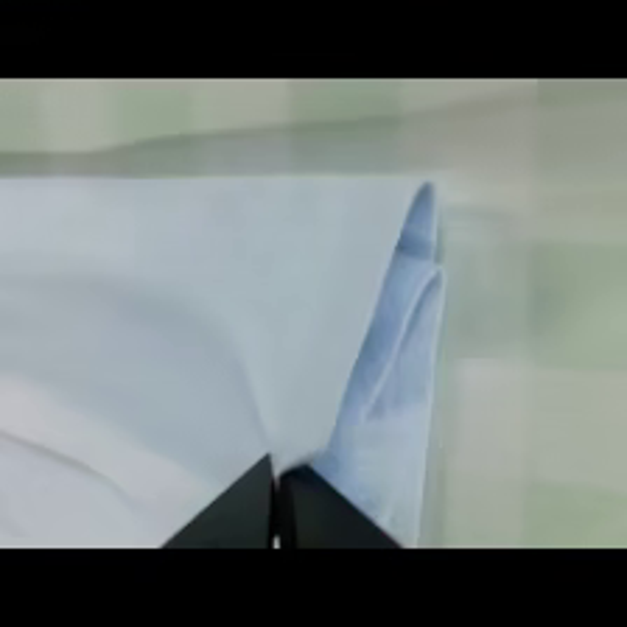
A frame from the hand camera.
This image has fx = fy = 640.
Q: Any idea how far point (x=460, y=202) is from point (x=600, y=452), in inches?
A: 3.5
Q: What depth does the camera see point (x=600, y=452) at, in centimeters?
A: 20.2
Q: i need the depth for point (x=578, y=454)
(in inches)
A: 8.1
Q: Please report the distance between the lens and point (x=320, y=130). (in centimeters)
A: 21.7
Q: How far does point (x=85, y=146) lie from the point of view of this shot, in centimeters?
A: 27.0
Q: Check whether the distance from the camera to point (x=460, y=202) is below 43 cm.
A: yep
